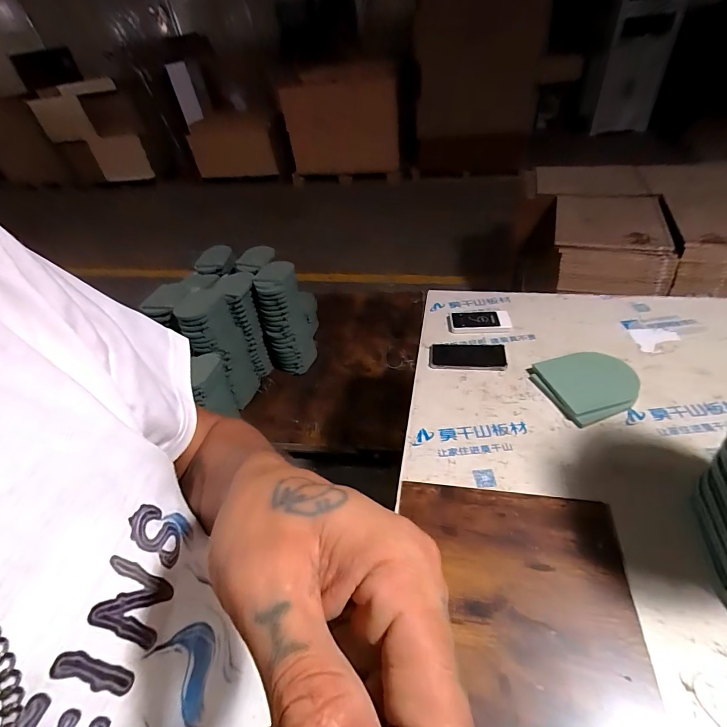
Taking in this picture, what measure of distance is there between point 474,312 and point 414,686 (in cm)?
97.8

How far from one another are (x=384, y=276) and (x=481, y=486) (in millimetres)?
2237

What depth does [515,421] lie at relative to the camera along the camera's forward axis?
2.475ft

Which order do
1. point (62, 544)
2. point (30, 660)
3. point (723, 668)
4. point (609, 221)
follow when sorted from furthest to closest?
point (609, 221)
point (723, 668)
point (62, 544)
point (30, 660)

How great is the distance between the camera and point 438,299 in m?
1.07

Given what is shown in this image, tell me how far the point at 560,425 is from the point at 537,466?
0.11 metres

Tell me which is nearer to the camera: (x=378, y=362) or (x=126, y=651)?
(x=126, y=651)

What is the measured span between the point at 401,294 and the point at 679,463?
5.704 feet

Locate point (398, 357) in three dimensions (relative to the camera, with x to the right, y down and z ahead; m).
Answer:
(0.175, -0.029, 1.936)

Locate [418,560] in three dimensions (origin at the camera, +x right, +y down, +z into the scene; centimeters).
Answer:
(1.6, 5.8, 11.4)

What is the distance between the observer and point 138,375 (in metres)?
0.27

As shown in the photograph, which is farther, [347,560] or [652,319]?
[652,319]

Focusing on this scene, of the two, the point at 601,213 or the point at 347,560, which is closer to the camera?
the point at 347,560

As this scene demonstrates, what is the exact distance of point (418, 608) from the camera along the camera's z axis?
106mm

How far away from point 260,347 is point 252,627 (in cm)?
181.4

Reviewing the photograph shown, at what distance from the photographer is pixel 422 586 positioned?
0.11 m

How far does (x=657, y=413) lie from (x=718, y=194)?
4.256 feet

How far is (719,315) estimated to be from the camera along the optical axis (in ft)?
2.89

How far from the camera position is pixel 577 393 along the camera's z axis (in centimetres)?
77.1

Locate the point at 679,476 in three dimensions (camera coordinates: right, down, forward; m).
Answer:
(0.521, 0.186, 0.635)

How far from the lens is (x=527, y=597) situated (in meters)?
0.54

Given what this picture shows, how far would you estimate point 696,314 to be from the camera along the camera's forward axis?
0.90 m

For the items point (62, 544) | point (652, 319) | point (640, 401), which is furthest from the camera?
point (652, 319)
